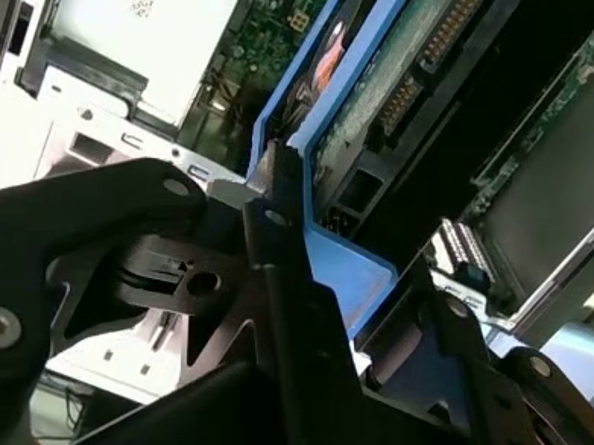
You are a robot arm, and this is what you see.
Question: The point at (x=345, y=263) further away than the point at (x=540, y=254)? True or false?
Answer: false

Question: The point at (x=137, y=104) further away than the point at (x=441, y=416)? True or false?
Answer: true

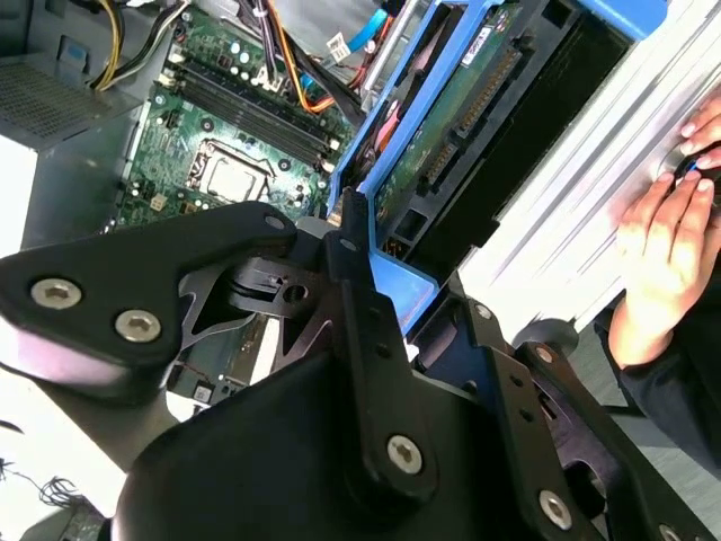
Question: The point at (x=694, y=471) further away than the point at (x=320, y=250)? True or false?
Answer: true

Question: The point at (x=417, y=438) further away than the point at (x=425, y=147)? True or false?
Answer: false

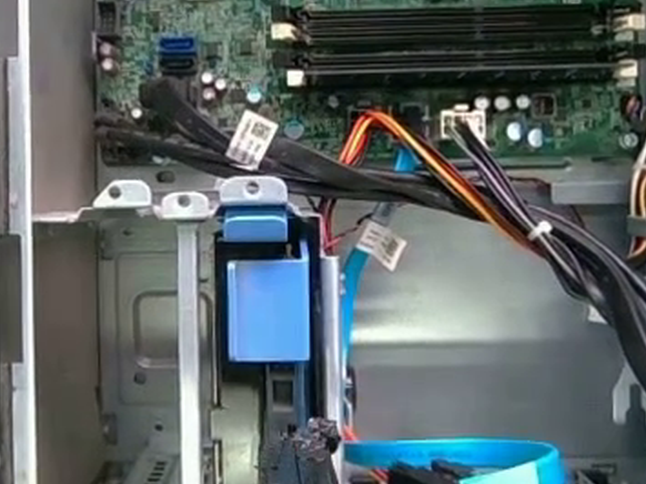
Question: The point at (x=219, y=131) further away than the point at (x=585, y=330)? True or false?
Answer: false

